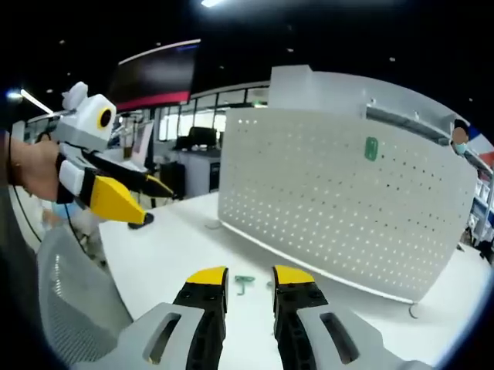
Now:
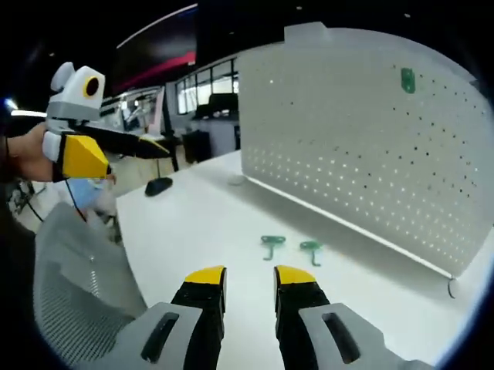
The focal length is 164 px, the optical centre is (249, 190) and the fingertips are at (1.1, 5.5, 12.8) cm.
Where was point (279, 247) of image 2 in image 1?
[249, 285]
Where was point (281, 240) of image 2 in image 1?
[251, 279]
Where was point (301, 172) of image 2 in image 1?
[271, 216]
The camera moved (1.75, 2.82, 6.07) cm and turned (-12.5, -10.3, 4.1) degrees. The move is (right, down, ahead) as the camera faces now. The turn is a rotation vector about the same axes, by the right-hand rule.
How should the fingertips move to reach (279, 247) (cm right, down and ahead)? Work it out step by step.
In image 1: (249, 285)
Lens distortion: too large to triangulate
Estimated depth: about 27.5 cm
Right of the camera: about 5.3 cm
Down from the camera: about 10.1 cm
Offset = (right, down, depth) - fingertips = (5.3, 10.1, 27.5) - (1.1, 5.5, 12.8) = (4.2, 4.6, 14.7) cm
If I closed now, would that point be between the fingertips? no
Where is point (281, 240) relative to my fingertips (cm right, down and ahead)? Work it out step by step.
In image 1: (251, 279)
Lens distortion: too large to triangulate
Estimated depth: about 27.8 cm
Right of the camera: about 5.6 cm
Down from the camera: about 8.8 cm
Offset = (right, down, depth) - fingertips = (5.6, 8.8, 27.8) - (1.1, 5.5, 12.8) = (4.5, 3.3, 15.0) cm
If I closed now, would that point be between the fingertips? no
